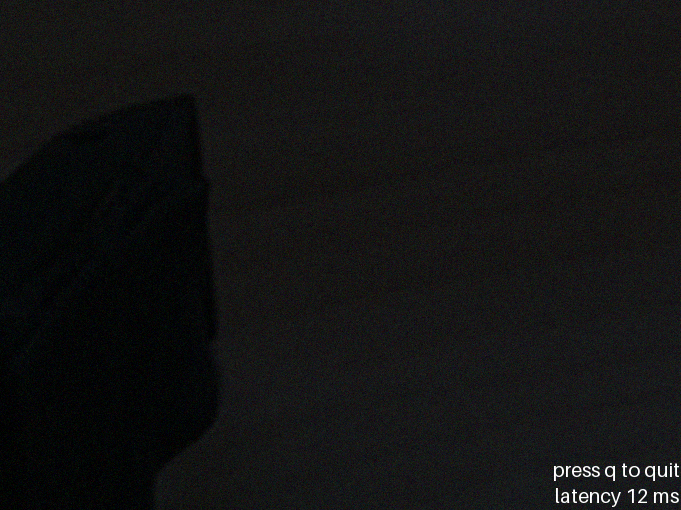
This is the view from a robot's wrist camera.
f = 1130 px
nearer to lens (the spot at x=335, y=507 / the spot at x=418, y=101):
The spot at x=335, y=507
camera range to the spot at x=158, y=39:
15.0 centimetres
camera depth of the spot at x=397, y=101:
14.5 centimetres
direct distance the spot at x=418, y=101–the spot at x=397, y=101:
0.3 centimetres
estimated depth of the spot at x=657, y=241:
13.5 centimetres
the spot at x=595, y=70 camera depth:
14.9 centimetres
